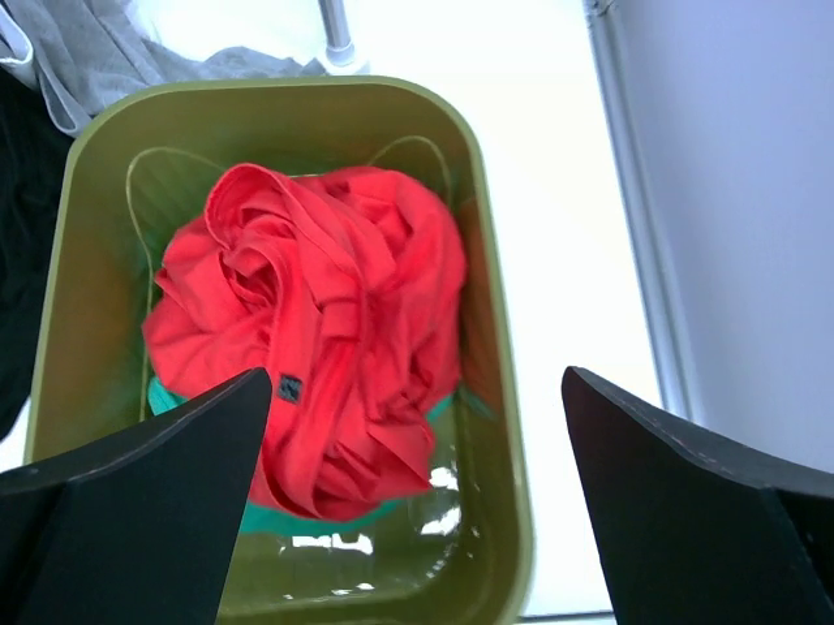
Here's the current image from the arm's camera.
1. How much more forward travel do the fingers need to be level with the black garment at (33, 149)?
28.1 centimetres.
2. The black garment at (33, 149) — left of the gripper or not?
Yes.
